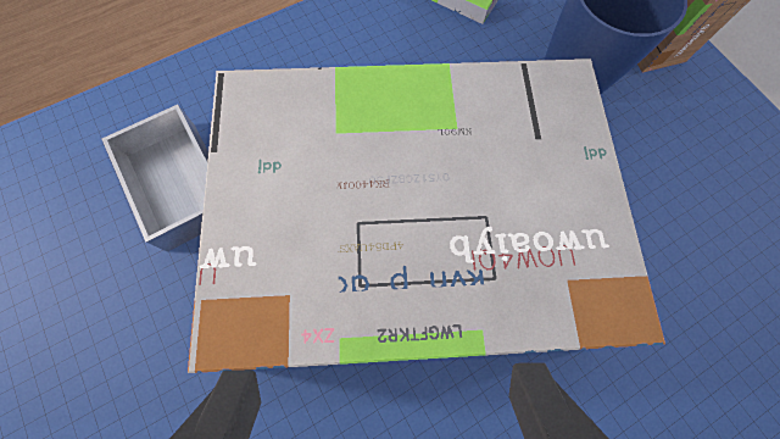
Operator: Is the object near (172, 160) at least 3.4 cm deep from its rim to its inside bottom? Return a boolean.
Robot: false
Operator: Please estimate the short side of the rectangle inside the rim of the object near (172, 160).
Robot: approximately 4.2 cm
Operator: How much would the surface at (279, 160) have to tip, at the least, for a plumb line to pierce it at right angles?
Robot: approximately 0 deg
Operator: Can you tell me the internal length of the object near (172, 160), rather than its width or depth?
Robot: approximately 6.8 cm
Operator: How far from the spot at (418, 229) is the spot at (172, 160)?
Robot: approximately 17.1 cm
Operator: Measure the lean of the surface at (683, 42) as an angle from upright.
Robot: approximately 0 deg
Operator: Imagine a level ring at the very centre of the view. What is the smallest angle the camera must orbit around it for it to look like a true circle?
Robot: approximately 18 deg
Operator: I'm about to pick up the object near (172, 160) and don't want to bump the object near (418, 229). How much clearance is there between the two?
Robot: approximately 0.4 cm
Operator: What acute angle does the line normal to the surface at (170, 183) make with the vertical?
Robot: approximately 0 deg
